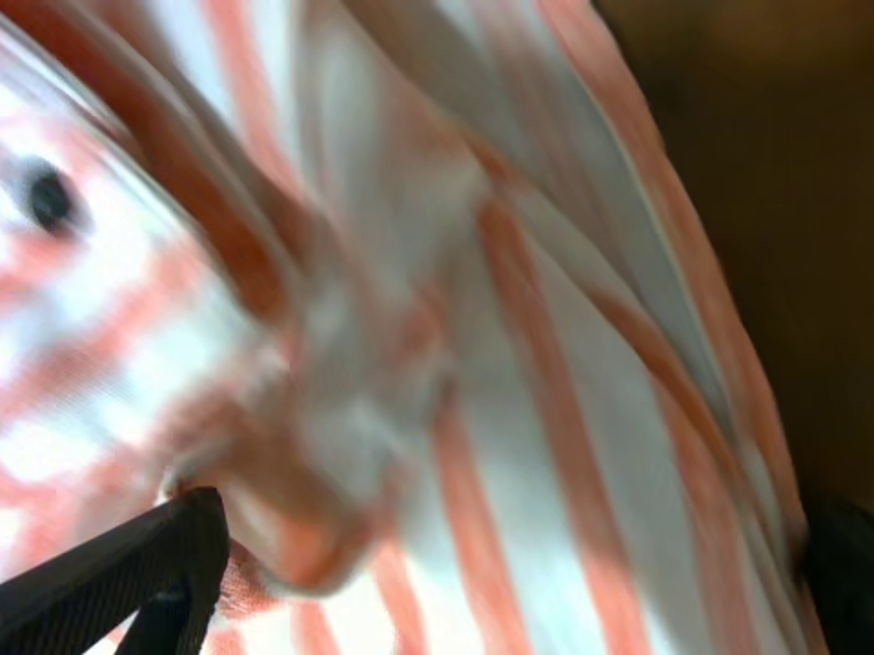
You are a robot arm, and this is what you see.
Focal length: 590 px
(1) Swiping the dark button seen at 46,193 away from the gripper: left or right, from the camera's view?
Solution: Left.
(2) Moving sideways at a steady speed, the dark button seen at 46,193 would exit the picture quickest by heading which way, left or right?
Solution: Left.
